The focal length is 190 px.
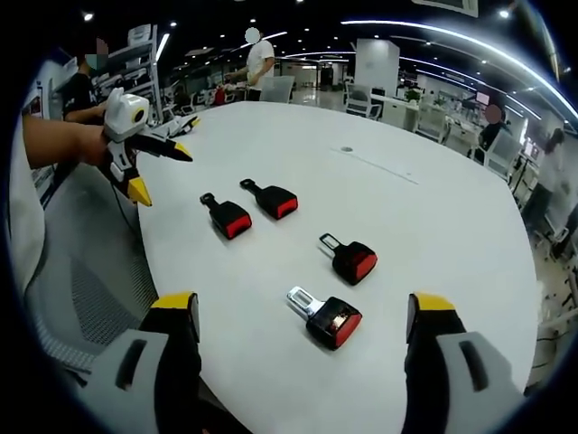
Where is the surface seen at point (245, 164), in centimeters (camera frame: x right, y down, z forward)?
(-14.5, -15.2, 53.1)

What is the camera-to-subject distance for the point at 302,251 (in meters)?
0.289

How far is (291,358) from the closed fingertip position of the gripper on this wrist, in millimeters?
103

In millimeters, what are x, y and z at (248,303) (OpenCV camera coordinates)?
(-59, 110, 222)

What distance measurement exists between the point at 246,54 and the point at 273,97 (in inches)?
219.75

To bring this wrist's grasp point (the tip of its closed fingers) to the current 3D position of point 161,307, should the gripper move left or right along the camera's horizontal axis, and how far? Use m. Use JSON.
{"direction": "left", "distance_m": 0.076}

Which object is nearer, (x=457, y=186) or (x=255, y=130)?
(x=457, y=186)

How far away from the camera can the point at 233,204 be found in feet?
1.078

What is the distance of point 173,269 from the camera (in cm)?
25.2

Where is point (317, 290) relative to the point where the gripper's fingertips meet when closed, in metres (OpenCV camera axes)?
(0.025, 0.035, 0.112)

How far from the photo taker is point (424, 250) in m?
0.281

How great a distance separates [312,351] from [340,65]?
7774mm

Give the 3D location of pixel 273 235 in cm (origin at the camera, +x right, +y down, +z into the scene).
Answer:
(-3.6, 3.1, 31.4)

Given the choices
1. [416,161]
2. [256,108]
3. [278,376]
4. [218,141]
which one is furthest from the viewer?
[256,108]

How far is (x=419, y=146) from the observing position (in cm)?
75.8

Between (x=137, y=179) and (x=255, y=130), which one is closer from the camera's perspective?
(x=137, y=179)

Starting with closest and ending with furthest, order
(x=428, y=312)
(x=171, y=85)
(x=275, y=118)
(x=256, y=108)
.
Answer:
(x=428, y=312) < (x=275, y=118) < (x=256, y=108) < (x=171, y=85)

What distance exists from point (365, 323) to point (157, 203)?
0.492 metres

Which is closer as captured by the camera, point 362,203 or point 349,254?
point 349,254

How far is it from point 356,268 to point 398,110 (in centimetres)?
360.5

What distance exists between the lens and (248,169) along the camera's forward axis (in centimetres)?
50.1

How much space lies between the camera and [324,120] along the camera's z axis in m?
0.947

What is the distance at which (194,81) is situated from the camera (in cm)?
438.8

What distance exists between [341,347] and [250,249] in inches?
7.67

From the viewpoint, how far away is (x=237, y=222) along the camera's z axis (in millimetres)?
301

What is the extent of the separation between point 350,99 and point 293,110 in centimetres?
205.2

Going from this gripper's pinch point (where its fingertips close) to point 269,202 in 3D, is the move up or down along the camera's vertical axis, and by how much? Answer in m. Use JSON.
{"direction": "up", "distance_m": 0.087}
